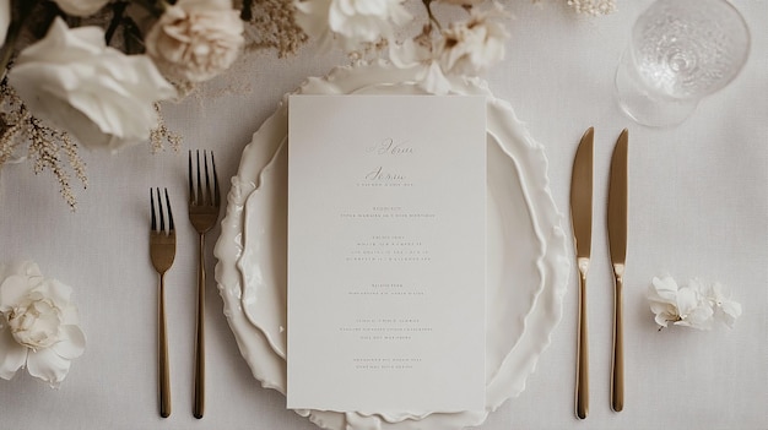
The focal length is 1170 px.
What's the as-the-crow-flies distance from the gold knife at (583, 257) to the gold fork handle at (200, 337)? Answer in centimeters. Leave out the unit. 31.3
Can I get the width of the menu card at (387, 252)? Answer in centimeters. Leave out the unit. 15.5
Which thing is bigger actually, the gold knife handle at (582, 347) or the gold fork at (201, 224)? gold fork
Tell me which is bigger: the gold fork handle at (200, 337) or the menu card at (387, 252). menu card
